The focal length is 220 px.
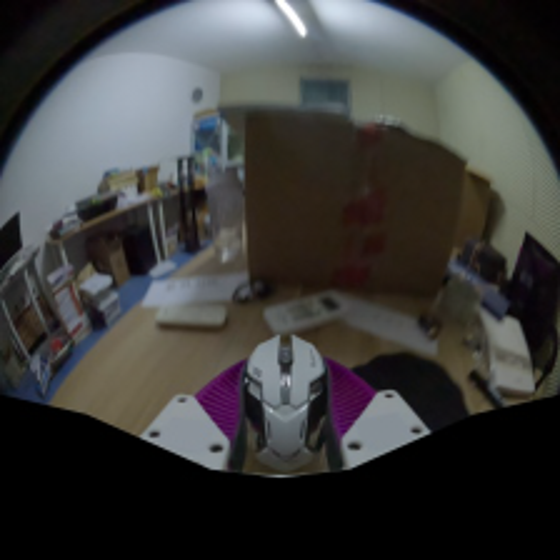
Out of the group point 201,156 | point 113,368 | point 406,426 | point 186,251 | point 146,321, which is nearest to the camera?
point 406,426

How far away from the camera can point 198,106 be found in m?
2.542

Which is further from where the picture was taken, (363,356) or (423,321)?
(423,321)

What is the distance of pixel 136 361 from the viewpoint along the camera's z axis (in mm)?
240

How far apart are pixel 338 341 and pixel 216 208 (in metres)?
0.377

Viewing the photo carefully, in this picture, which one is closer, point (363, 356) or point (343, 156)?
point (363, 356)

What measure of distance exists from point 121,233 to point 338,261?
215.7cm

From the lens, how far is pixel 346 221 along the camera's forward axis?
344mm

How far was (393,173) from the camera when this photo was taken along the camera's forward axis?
0.289 metres

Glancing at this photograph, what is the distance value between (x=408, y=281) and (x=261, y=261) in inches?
11.63

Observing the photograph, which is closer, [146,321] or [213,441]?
[213,441]

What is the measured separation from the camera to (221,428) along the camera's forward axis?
0.089 m

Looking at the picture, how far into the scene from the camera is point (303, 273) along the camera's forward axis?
0.406m

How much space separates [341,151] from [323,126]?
0.050 metres

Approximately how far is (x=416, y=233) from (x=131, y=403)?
50.5cm

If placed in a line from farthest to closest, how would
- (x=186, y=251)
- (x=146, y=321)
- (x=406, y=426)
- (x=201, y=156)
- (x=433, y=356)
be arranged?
1. (x=201, y=156)
2. (x=186, y=251)
3. (x=146, y=321)
4. (x=433, y=356)
5. (x=406, y=426)

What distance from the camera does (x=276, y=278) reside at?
0.421 metres

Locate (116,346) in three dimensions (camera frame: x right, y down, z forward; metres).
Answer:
(-0.256, 0.104, 0.256)

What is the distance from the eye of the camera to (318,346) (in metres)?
0.289

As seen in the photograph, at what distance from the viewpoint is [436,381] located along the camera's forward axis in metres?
0.211

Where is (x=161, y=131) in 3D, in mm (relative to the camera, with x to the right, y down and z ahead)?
(-1597, -1989, 2066)

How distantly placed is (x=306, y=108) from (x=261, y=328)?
0.355 m

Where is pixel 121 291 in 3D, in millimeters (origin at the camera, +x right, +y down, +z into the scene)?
(-1482, 109, 1635)
